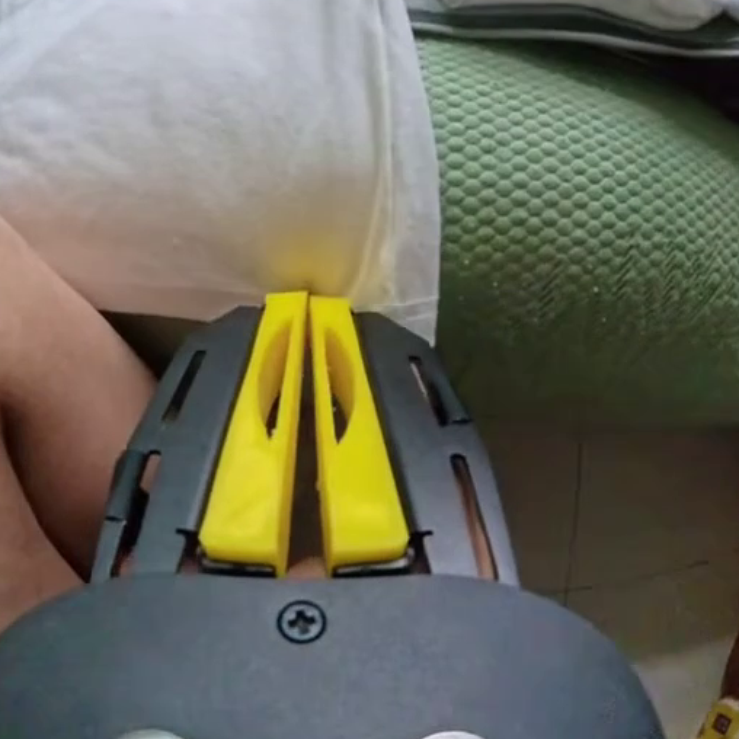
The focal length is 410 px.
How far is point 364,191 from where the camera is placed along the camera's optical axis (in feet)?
0.464

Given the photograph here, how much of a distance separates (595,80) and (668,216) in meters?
0.070

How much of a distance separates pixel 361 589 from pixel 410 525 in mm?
17

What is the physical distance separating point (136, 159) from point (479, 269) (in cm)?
15.0

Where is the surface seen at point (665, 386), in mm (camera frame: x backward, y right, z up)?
(-180, 152, -13)

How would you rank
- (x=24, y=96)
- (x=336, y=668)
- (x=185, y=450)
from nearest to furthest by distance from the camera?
(x=336, y=668)
(x=185, y=450)
(x=24, y=96)

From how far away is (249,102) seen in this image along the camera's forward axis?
137 millimetres

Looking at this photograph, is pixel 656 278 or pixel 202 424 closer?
pixel 202 424

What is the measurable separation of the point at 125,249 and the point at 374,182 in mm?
108

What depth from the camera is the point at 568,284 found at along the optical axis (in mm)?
151

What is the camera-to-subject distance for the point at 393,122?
0.139 meters

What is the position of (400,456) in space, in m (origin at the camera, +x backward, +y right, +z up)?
(-0.076, 0.006, -0.016)

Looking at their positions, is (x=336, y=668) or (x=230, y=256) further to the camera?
(x=230, y=256)

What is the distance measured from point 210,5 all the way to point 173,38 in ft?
0.112

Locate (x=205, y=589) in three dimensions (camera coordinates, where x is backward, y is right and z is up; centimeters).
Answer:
(-4.9, -2.1, -3.1)

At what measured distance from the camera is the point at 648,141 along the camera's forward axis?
0.138 m

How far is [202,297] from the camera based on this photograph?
15.9cm

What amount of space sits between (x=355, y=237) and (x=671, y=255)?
0.134 m

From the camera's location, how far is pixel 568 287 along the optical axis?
151 mm

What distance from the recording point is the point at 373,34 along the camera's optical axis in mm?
137

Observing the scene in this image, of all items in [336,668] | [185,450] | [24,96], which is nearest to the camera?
[336,668]

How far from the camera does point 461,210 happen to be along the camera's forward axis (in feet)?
0.472

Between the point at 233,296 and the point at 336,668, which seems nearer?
the point at 336,668
